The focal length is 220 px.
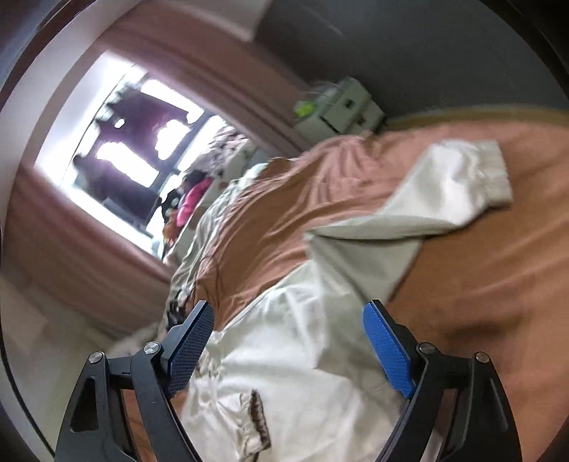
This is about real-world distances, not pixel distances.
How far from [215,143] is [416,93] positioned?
1489mm

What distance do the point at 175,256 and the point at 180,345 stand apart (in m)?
1.59

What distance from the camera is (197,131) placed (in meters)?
2.04

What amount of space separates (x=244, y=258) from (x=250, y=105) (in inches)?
46.63

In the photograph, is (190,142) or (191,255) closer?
(191,255)

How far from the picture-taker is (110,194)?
4.621 ft

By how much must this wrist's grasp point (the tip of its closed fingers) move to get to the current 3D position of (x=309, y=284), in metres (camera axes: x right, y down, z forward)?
(0.035, 0.026, 0.220)

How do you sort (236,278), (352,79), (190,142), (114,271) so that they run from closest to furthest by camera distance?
(236,278) → (352,79) → (114,271) → (190,142)

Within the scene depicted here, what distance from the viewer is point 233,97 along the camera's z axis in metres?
1.20

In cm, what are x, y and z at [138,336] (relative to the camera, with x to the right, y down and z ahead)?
(-92.9, 56.5, 105.3)

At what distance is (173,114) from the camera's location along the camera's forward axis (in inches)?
56.06

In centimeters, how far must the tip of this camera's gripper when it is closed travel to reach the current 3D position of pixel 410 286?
15.2

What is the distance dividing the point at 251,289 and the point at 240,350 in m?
0.15

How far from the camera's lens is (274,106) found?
1.31 m

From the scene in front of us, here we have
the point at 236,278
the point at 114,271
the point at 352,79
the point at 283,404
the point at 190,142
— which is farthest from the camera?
the point at 190,142

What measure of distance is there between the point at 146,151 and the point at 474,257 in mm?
2072

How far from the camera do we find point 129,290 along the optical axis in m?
1.30

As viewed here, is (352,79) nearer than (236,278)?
No

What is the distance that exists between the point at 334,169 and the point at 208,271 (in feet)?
1.61

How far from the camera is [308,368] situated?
0.850 ft

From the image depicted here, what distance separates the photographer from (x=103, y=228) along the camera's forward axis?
3.824 ft

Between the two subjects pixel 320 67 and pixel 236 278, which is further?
pixel 320 67

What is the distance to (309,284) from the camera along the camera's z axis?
348mm

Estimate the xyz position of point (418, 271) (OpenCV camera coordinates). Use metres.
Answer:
(0.143, 0.028, 0.206)

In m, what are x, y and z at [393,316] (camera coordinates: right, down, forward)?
(0.113, 0.074, 0.203)

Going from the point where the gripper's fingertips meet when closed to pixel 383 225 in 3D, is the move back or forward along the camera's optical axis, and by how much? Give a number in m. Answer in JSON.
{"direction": "forward", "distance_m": 0.104}

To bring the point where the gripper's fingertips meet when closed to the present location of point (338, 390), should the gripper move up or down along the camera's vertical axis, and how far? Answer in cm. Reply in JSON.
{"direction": "down", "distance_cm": 12.5}
